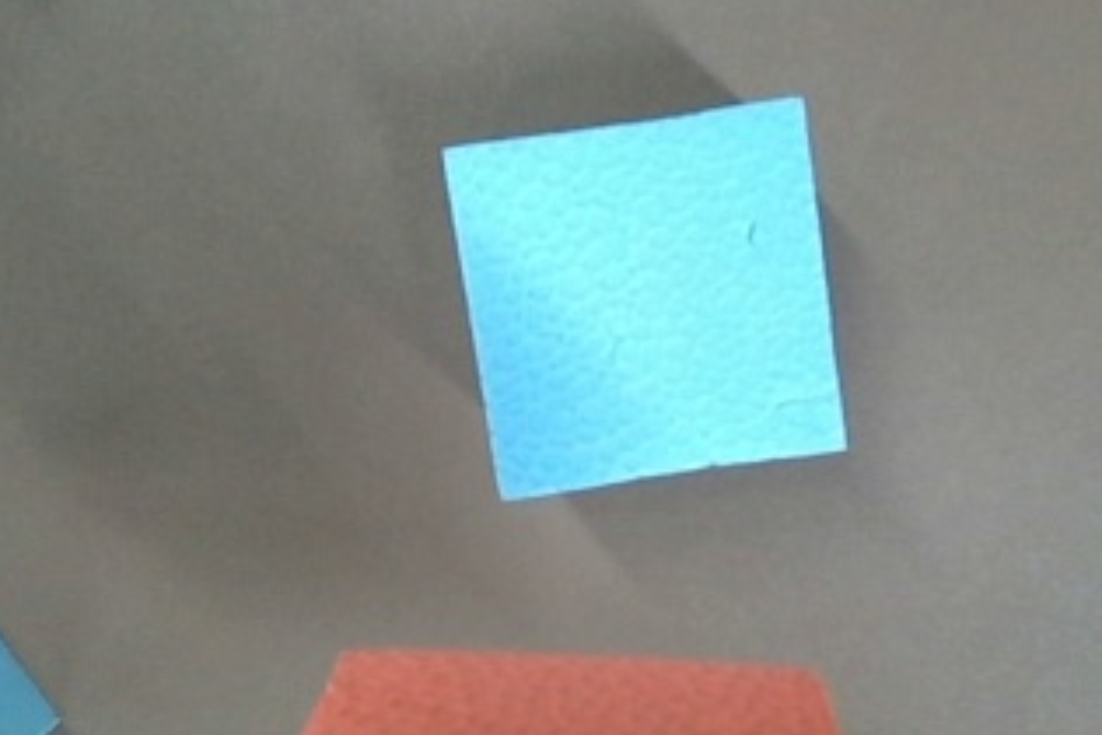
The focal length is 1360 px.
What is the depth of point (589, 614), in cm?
29.8
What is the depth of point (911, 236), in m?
0.283
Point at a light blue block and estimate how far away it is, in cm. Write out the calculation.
Position in the image: (645, 264)
Edges: (475, 325), (824, 273)
Span in pixels = √((824 - 475)² + (325 - 273)²) = 353 px
Physical span ≈ 5.8 cm
Depth = focal length × physical span / span in pixels = 1360 × 5.8 / 353 = 22.3 cm
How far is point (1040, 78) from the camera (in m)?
0.277
